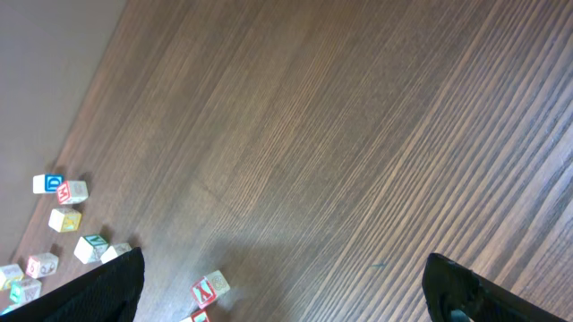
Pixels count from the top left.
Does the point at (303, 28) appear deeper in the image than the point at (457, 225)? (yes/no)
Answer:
Yes
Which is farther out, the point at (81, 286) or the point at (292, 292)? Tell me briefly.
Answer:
The point at (292, 292) is further away.
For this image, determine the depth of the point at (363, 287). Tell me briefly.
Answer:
I'd say 12.2 inches.
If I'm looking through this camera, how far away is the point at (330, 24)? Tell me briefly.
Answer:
Depth: 13.9 inches.
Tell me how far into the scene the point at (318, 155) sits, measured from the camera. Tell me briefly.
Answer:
The camera is 13.5 inches from the point at (318, 155).
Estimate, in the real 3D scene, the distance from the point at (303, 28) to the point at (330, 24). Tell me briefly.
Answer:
Around 1.4 inches.
